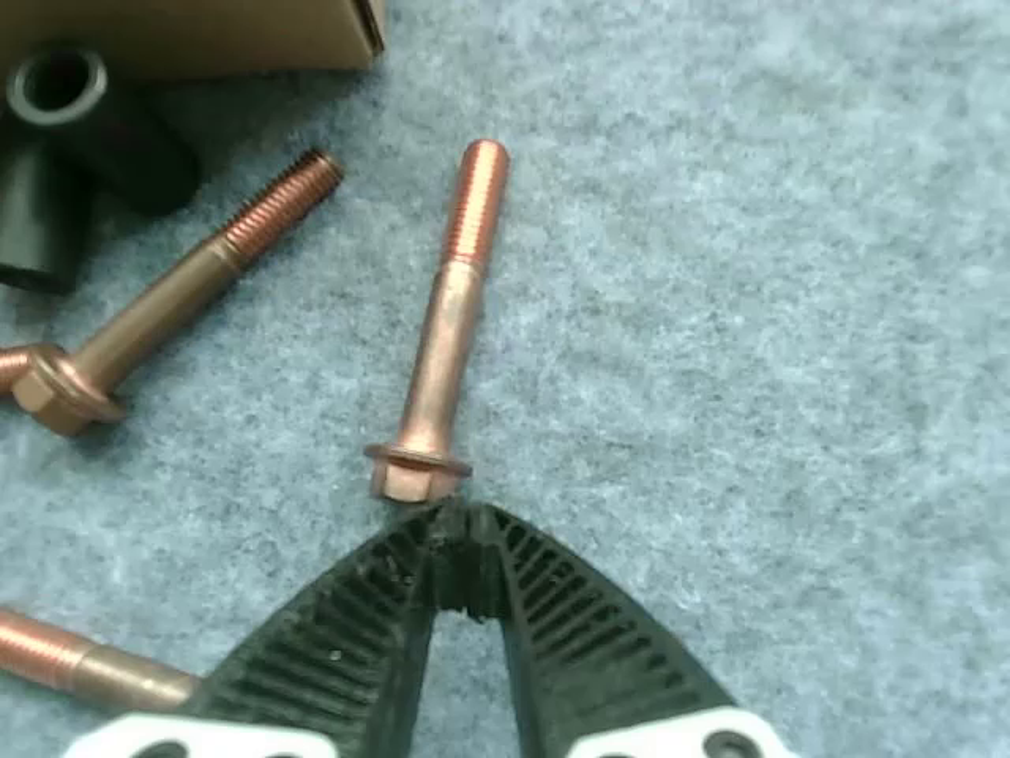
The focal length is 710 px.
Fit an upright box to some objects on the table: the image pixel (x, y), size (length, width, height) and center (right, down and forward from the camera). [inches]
1. copper flange bolt: [418, 466], [2.8, 0.6, 0.6], [-0.4, -0.5, 5.4] in

